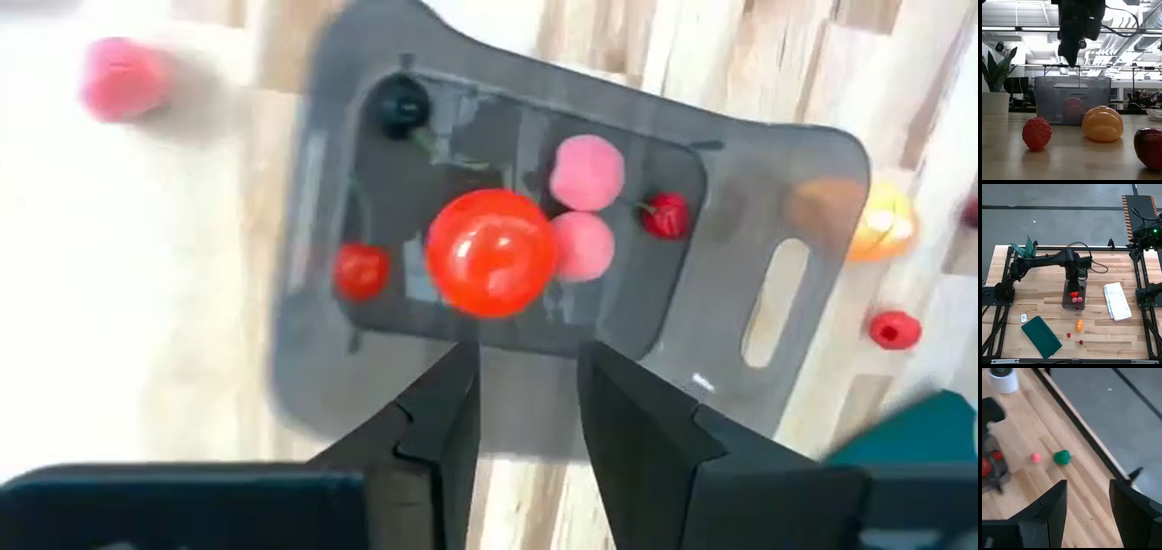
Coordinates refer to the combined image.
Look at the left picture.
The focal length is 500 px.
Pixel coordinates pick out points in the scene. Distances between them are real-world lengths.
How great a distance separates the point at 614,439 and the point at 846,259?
27.7 centimetres

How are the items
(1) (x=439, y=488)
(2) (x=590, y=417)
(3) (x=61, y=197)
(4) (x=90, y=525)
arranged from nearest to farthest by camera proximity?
(4) (x=90, y=525) < (1) (x=439, y=488) < (2) (x=590, y=417) < (3) (x=61, y=197)

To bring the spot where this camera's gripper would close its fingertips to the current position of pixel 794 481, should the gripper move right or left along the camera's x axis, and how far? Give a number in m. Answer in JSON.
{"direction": "right", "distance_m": 0.017}

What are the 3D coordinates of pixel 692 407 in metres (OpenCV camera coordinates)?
(0.030, 0.019, 0.073)

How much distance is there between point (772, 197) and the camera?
0.873 ft

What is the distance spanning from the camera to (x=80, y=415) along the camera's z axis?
0.741ft

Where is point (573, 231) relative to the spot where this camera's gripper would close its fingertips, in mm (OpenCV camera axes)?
(26, -40, 109)

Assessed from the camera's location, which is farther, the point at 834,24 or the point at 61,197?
the point at 834,24

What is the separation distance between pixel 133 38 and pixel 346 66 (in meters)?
0.081

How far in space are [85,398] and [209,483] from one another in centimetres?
25.6

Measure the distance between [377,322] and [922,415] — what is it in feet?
1.142

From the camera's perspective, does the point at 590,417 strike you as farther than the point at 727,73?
No

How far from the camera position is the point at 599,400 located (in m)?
0.090

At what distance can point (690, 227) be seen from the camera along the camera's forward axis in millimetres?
258

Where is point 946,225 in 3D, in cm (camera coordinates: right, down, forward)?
(27.2, -3.3, 29.4)

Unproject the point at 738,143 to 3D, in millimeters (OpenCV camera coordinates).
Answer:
(126, -71, 254)

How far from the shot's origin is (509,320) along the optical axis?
0.253 meters

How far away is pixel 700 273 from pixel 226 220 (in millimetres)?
236

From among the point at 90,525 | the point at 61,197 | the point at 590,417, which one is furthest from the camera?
the point at 61,197

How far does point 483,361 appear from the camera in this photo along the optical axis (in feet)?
0.845

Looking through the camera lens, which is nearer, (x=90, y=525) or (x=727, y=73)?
(x=90, y=525)

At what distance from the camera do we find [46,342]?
215mm

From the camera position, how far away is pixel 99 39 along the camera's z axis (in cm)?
19.1

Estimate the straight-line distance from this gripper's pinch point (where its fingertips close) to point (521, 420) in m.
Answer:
0.173

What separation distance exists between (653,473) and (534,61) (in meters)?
0.200

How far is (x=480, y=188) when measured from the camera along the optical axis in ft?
0.762

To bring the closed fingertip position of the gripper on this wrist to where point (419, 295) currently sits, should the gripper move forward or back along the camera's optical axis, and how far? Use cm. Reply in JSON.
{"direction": "forward", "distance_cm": 13.1}
